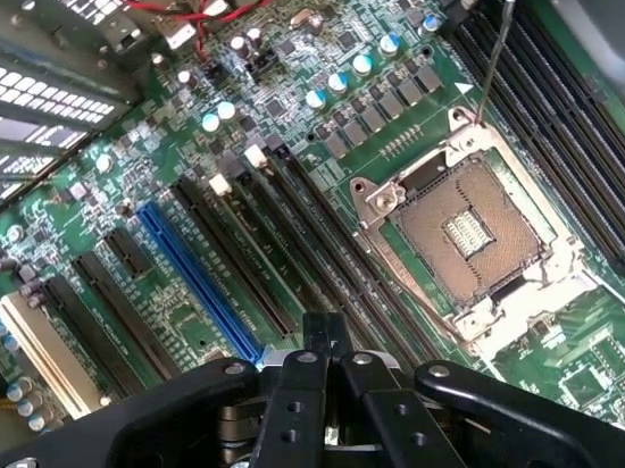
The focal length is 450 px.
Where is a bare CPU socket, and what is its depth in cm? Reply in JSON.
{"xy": [473, 231], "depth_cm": 20.9}
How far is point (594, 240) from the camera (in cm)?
20.3
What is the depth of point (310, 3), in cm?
21.0
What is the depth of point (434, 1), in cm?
20.6
